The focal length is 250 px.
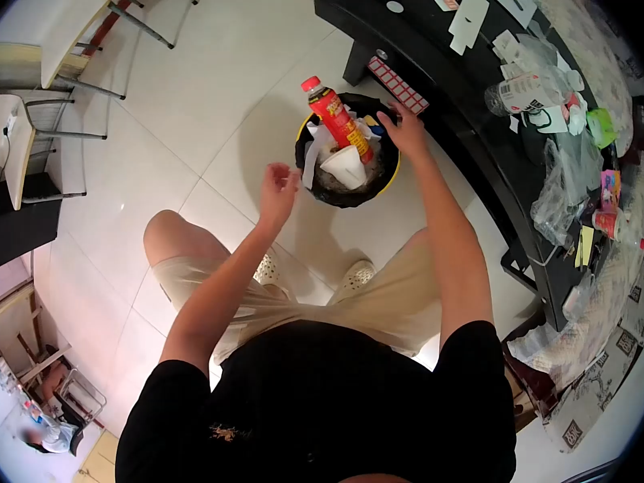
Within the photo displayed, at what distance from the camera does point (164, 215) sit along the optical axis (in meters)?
0.457

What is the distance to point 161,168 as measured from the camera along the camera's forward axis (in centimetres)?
77.3

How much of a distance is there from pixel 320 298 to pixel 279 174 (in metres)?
0.523

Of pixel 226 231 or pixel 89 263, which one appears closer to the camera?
pixel 226 231

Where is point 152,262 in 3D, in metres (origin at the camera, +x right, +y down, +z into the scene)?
(-0.362, 0.043, 0.437)

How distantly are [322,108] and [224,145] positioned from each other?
0.469m

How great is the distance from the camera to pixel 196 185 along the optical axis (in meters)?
0.785

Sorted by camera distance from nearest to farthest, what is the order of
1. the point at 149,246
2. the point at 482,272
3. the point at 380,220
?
1. the point at 482,272
2. the point at 149,246
3. the point at 380,220

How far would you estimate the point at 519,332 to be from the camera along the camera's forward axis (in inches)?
34.97

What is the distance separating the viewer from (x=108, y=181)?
0.774 meters

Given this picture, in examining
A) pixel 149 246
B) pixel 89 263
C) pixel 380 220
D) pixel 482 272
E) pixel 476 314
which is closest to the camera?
pixel 476 314

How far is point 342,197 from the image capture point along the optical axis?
0.556 metres

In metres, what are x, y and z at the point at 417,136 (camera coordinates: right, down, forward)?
(0.189, -0.203, 0.424)

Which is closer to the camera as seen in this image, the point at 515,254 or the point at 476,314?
the point at 476,314

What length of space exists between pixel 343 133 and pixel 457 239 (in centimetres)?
31.3

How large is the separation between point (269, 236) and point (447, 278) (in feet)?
1.029

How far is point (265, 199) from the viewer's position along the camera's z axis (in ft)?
1.470

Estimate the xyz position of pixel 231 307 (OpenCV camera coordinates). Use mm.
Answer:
(-155, 113, 391)

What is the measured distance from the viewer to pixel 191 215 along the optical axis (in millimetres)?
818

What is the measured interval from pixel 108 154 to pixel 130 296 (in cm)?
72.2

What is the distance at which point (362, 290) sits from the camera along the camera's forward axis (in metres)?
0.574

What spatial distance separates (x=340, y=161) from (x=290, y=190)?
140 mm
